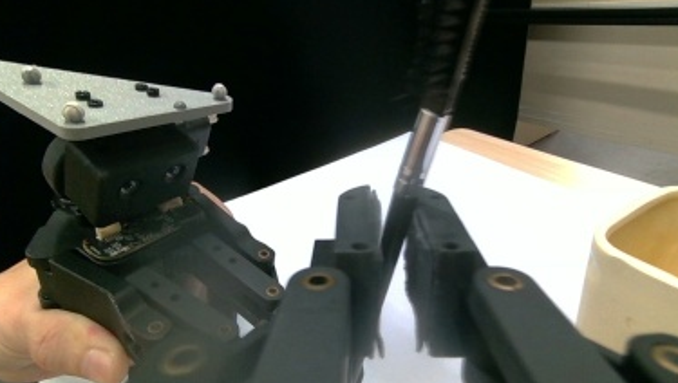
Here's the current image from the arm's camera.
**Question:** Work out whether the surface at (4, 306) or the surface at (536, 47) is the more distant one.
**Answer:** The surface at (536, 47).

**Question:** In three-dimensional space, how far apart are the surface at (76, 232) and the surface at (62, 29)? In centimeters, please.
**Answer:** 80.0 cm.

**Question:** What's the depth of the surface at (76, 232) in this frame? In centimeters, please.
**Answer:** 15.5 cm.

**Question:** Calculate the distance from the surface at (4, 306) to the surface at (536, 47). In centimeters, please.
**Answer:** 172.3 cm.

**Question:** Depth reading at the surface at (197, 252)? In centimeters, please.
**Answer:** 17.0 cm.

**Question:** What is the distance between the camera and the surface at (346, 261)? In centimeters, please.
**Answer:** 7.6 cm.

